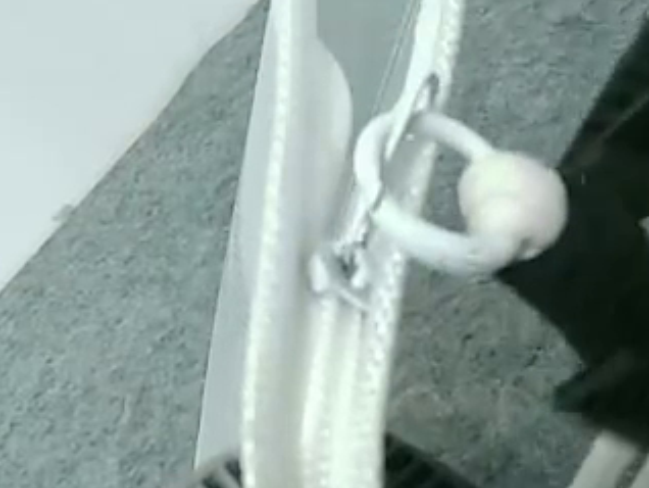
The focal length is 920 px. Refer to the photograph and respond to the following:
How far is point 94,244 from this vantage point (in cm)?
41.0

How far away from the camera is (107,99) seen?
18.81 inches

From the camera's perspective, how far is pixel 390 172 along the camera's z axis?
11.5 cm

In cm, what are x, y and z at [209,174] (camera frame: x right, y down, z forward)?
(-4.8, -2.9, 39.3)

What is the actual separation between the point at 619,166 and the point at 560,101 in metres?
0.186

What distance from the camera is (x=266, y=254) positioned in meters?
0.110

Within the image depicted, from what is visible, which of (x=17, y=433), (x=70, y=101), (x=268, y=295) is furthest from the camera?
(x=70, y=101)

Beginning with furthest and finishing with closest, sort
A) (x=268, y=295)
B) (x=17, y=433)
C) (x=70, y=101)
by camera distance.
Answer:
(x=70, y=101) > (x=17, y=433) > (x=268, y=295)

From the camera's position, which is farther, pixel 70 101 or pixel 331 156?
pixel 70 101

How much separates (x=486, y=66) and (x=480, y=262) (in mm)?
227

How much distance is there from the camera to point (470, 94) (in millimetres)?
322

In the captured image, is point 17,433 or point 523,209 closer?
point 523,209

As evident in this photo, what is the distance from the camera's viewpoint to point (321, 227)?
4.54 inches

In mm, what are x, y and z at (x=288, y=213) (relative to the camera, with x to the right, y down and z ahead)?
(-4, -4, 112)

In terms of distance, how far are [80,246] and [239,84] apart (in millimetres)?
101

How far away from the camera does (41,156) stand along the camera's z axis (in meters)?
0.465

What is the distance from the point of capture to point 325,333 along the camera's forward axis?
4.43 inches

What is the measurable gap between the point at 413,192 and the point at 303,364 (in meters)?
0.026

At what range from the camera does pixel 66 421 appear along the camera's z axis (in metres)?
0.356

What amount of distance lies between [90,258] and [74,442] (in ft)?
0.295

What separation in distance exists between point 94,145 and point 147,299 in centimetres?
13.9

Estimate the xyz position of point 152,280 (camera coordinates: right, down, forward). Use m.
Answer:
(-0.069, 0.015, 0.373)

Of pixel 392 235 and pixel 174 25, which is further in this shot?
pixel 174 25
